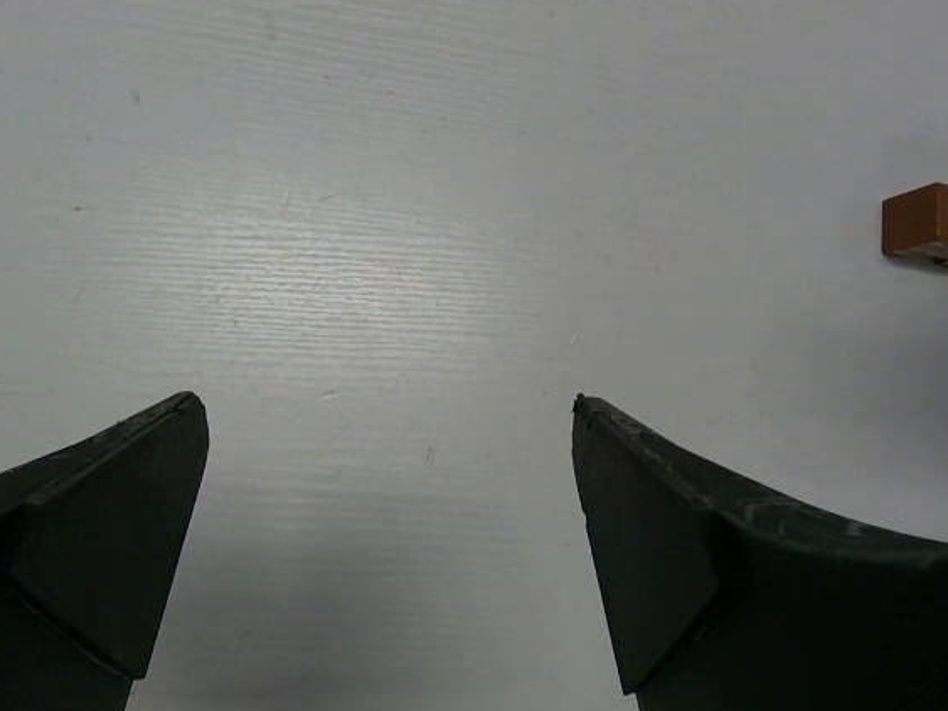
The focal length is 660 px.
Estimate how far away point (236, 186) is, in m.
0.274
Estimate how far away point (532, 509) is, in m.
0.285
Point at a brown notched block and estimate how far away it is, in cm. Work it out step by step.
Pixel: (921, 219)
Opposite edges: (921, 187), (921, 256)
Apparent span = 256 - 187 = 69 px
Actual span ≈ 3.5 cm
Distance = focal length × actual span / apparent span = 660 × 3.5 / 69 = 33.5 cm
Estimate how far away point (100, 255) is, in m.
0.260
